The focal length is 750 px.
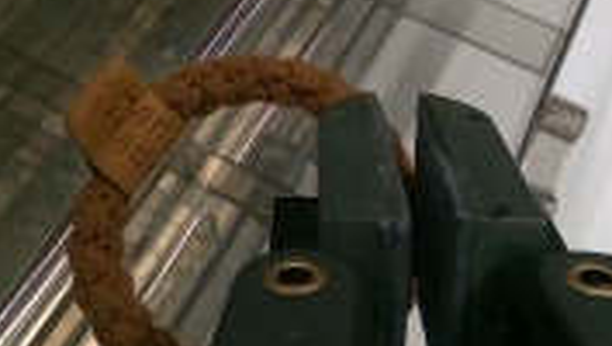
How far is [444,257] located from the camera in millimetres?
84

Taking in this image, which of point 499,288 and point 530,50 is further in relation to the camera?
point 530,50

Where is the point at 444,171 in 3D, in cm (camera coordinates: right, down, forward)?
(1.6, 0.0, 8.9)

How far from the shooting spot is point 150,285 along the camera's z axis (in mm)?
154

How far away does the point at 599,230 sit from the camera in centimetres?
25.3

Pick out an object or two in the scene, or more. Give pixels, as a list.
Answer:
- brown braided bracelet (171, 198)

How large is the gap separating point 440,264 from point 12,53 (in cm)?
12.2

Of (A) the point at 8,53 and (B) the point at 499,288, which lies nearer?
(B) the point at 499,288

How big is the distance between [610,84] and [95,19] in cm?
19.9

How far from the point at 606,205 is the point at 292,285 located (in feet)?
0.70

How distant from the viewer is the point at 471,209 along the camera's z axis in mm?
79

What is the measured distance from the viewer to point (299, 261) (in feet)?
0.25

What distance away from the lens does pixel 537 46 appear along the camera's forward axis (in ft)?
0.61

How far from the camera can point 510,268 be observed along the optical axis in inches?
3.11

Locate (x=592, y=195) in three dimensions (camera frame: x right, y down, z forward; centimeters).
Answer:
(10.0, 0.8, 26.0)

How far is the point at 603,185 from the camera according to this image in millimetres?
262

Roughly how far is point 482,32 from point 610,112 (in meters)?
0.11
